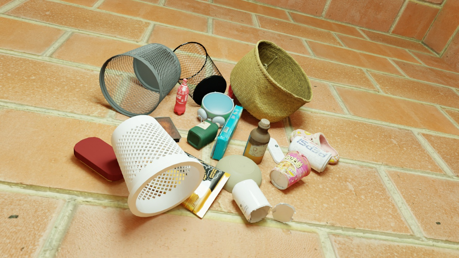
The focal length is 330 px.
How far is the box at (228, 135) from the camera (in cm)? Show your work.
Endpoints: (239, 105), (214, 159)
Actual size ≈ 20.1 cm
Size in the image = sqrt((239 - 214)^2 + (159 - 105)^2) = 60 px
Depth = focal length * actual size / size in the image = 330 * 20.1 / 60 = 110.6 cm
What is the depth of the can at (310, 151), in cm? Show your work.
Endpoints: (291, 142), (327, 164)
Actual size ≈ 14.7 cm
Size in the image = sqrt((327 - 291)^2 + (164 - 142)^2) = 42 px
Depth = focal length * actual size / size in the image = 330 * 14.7 / 42 = 115.5 cm
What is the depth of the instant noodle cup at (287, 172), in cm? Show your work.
Endpoints: (305, 156), (276, 187)
Actual size ≈ 13.2 cm
Size in the image = sqrt((305 - 276)^2 + (187 - 156)^2) = 42 px
Depth = focal length * actual size / size in the image = 330 * 13.2 / 42 = 103.7 cm
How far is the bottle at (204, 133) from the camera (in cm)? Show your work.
Endpoints: (188, 143), (218, 125)
Actual size ≈ 11.8 cm
Size in the image = sqrt((218 - 188)^2 + (143 - 125)^2) = 35 px
Depth = focal length * actual size / size in the image = 330 * 11.8 / 35 = 111.3 cm
